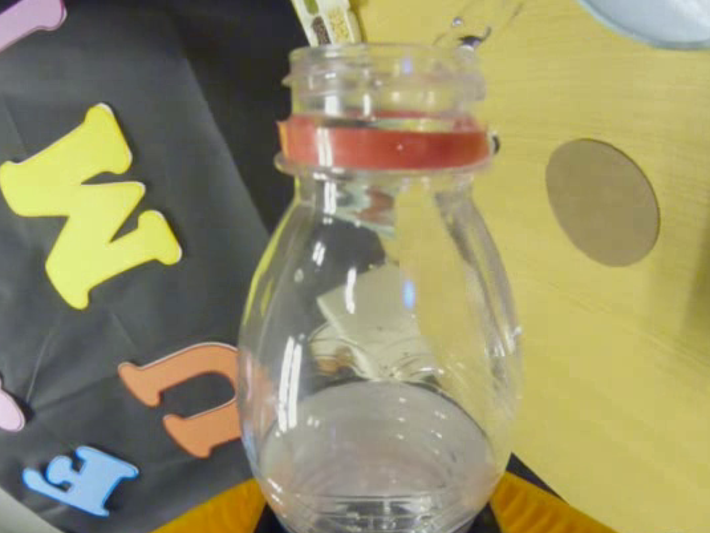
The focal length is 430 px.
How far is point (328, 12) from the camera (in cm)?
38.3
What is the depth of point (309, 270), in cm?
7.2
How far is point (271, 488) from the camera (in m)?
0.090
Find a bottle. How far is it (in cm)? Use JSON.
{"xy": [377, 332], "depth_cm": 7.2}
